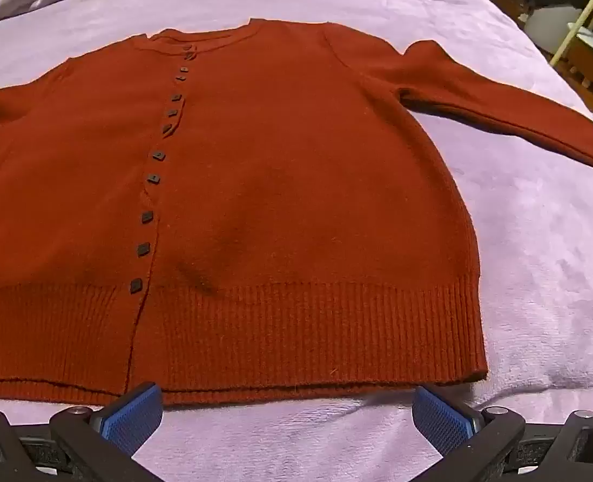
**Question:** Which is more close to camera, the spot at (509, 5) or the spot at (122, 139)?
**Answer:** spot at (122, 139)

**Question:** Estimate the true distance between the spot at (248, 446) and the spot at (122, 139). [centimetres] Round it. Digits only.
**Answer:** 29

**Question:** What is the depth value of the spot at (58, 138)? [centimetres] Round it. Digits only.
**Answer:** 35

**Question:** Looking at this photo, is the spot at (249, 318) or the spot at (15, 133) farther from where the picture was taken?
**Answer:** spot at (15, 133)

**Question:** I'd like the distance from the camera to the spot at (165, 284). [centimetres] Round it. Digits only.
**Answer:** 25

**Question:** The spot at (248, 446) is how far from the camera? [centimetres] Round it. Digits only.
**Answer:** 20

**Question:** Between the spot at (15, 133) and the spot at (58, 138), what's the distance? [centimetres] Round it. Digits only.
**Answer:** 8

